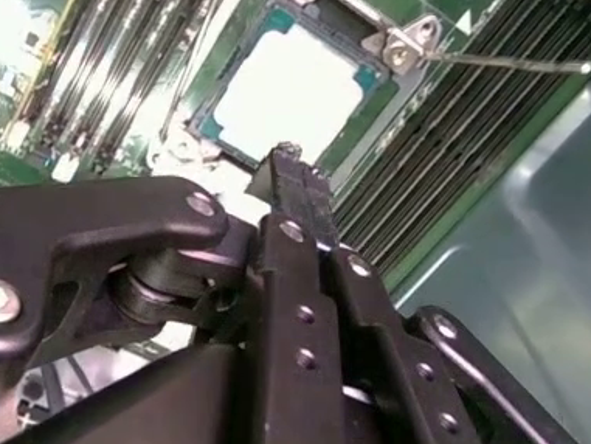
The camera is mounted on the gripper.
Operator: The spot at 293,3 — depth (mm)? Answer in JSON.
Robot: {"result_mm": 209}
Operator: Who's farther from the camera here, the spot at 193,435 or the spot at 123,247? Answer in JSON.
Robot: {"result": "spot at 123,247"}
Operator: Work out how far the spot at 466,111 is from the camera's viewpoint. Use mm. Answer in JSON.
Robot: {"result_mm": 235}
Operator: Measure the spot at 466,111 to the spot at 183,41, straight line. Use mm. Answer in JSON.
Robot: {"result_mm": 106}
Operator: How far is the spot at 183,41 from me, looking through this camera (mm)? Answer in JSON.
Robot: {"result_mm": 214}
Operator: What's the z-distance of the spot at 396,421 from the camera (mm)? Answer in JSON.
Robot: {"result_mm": 87}
